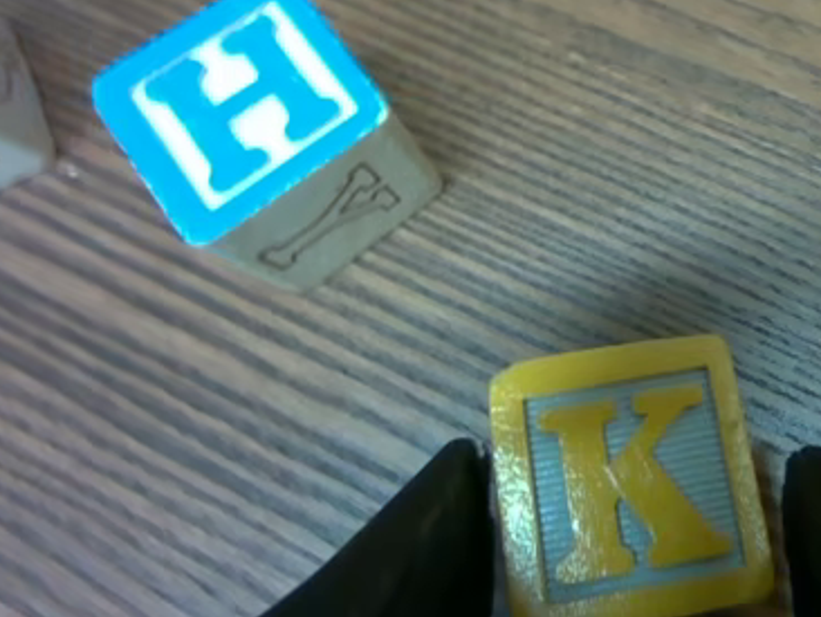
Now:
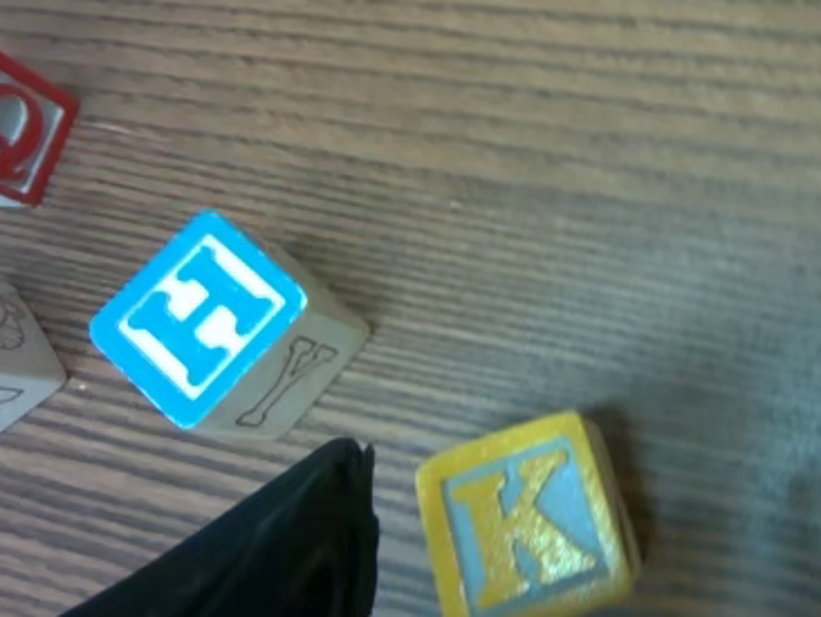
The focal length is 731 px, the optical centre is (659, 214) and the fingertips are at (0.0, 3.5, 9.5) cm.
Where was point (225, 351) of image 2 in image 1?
[266, 156]
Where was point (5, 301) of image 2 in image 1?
out of view
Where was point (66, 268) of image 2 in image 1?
[81, 26]
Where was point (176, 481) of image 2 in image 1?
[165, 315]
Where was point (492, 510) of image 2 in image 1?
[592, 451]
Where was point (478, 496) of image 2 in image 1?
[576, 430]
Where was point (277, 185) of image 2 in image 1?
out of view
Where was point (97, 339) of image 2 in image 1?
[101, 105]
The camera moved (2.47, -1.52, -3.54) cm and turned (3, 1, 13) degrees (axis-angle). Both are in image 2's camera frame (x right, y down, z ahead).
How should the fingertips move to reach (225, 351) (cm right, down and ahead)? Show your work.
Same point in image 1: (266, 156)
Lens distortion: small
Corrected for the turn = (266, 156) rotated by (-3, -1, -13) degrees = (251, 286)
Parallax in y = 286 − 351 = -65 px
Pixels from centre = 286 − 214 = 72 px
Depth = (focal length × move down − pixels from centre × move ahead) ÷ parallax = (731 × (-1.52) − 72 × (-3.54)) ÷ (-65) = (-1111.12 − (-254.88)) ÷ (-65) = -856.24 ÷ (-65) = 13.2 cm
Right of the camera = (x − centre x) × depth ÷ focal length = (225 − 659) × 13.2 ÷ 731 = -7.8 cm
Down from the camera = (y − centre y) × depth ÷ focal length = (351 − 214) × 13.2 ÷ 731 = 2.5 cm
From the fingertips = (right, down, depth) − fingertips = (-7.8, 2.5, 13.2) − (0.0, 3.5, 9.5) = (-7.8, -1.0, 3.7) cm
Between the fingers? no
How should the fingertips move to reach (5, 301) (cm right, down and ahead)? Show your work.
Same point in image 1: out of view, so can't triangulate
Estimated depth ≈ 15.8 cm
Right of the camera ≈ -14.3 cm
Down from the camera ≈ 1.9 cm
From the fingertips = (right, down, depth) − fingertips = (-14.3, 1.9, 15.8) − (0.0, 3.5, 9.5) = (-14.3, -1.6, 6.3) cm
Between the fingers? no
